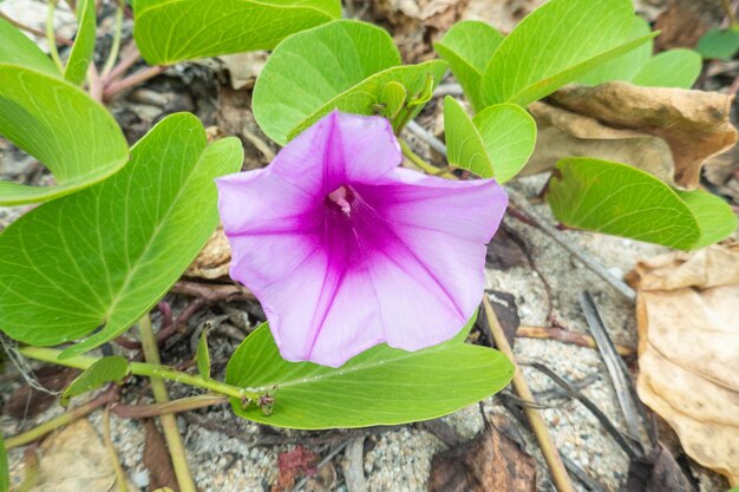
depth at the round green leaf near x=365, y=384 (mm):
178
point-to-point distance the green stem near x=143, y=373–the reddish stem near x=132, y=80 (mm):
95
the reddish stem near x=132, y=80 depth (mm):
239
